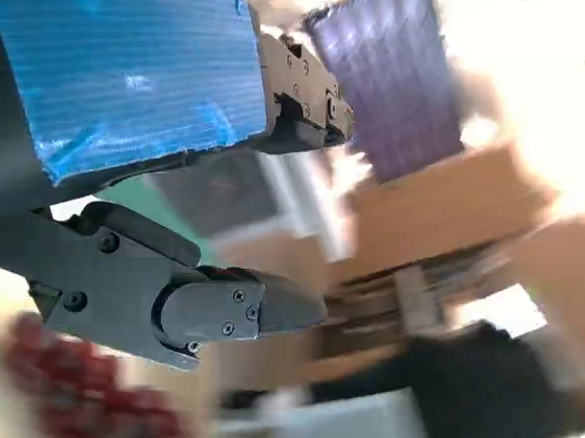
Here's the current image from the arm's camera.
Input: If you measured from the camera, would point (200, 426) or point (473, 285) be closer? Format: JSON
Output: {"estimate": "point (200, 426)"}
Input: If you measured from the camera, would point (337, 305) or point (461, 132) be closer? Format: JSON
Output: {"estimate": "point (461, 132)"}
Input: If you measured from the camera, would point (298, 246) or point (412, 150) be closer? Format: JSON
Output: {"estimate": "point (412, 150)"}
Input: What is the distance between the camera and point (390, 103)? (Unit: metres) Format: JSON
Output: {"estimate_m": 1.27}
